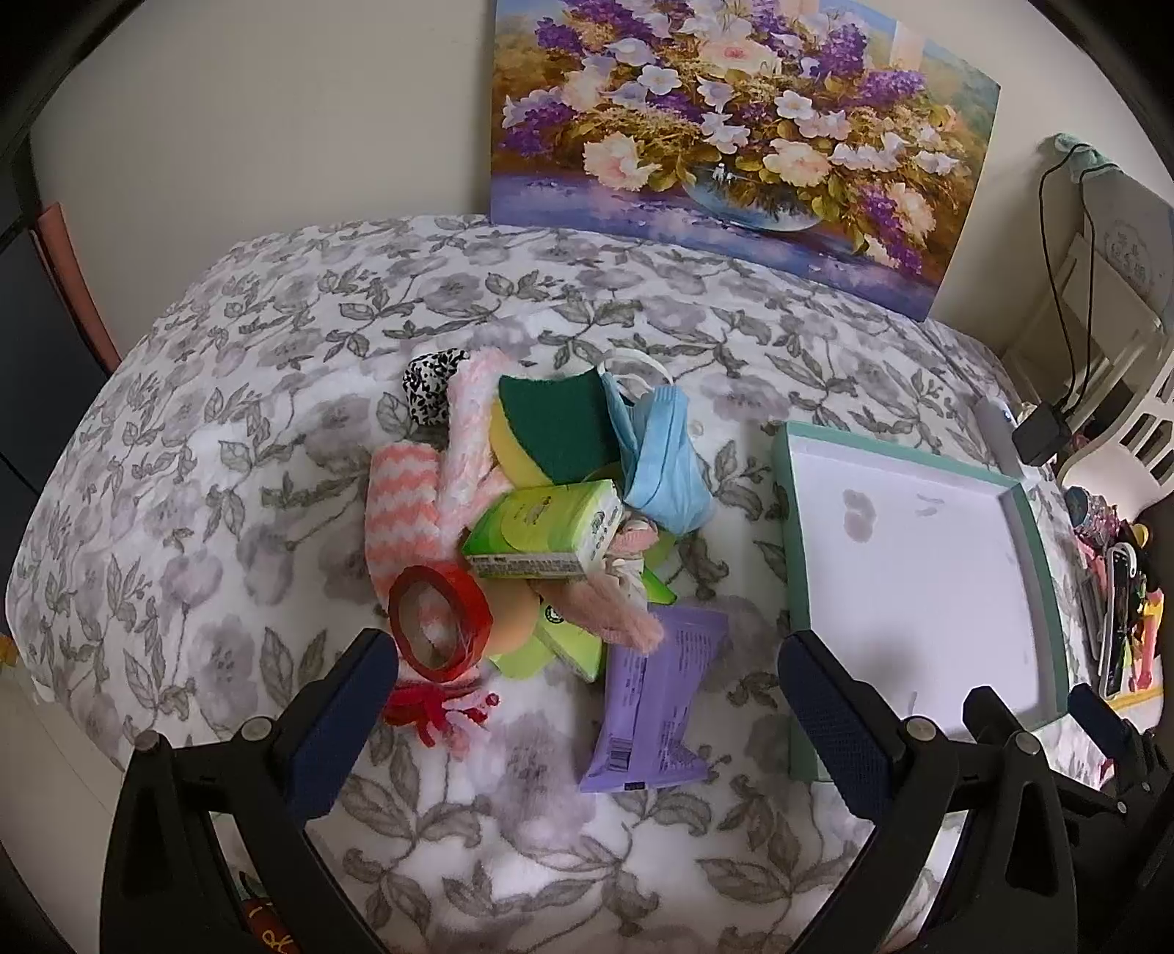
(1) To reach the purple wipes pack at (657, 704) in this image, which way should the flower painting at (741, 132) go vertically?
Solution: Down
(2) The flower painting at (741, 132) won't move. To reach it, does the teal-rimmed white tray at (796, 558) go up or down in the image?
Solution: Up
(3) In the picture, is the red tape roll at (436, 620) further left or further right than the flower painting at (741, 132)?
Solution: Left
(4) The green tissue pack at (543, 528) is the goal: which vertical direction on screen gets the purple wipes pack at (657, 704) there?
Solution: Up
(5) The blue face mask at (664, 470) is staying where it is; to get the flower painting at (741, 132) there, must it go farther from the camera or closer to it?
Solution: Closer
(6) The purple wipes pack at (657, 704) needs to end up where the blue face mask at (664, 470) is; how far left/right, up/down and forward/back should it go by the camera's axes? Give it in centimeters.
Solution: Right: 1 centimetre, then up: 11 centimetres, then forward: 3 centimetres
